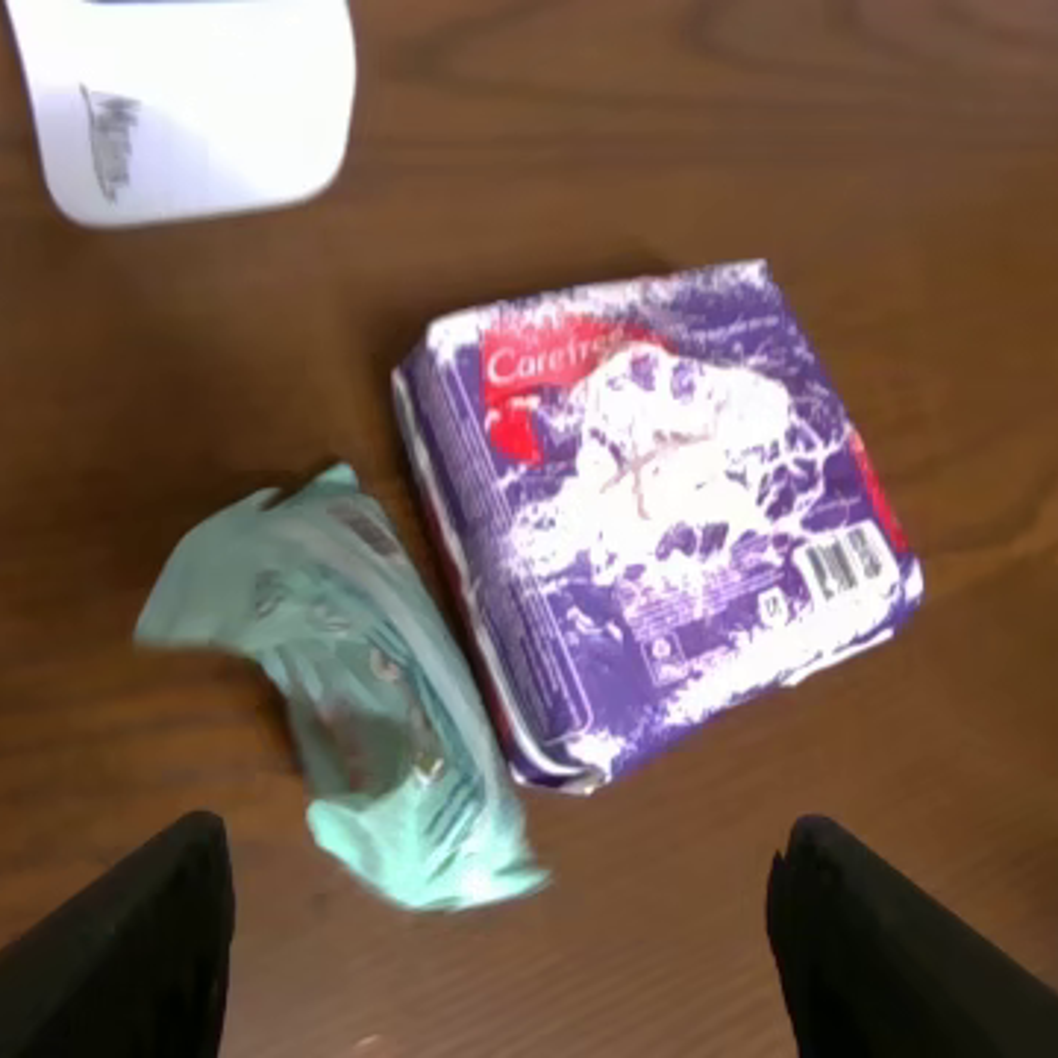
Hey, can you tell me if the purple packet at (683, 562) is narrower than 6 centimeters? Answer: no
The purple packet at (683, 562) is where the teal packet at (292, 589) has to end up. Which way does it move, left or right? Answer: right
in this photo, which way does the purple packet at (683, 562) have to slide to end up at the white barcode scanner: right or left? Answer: left
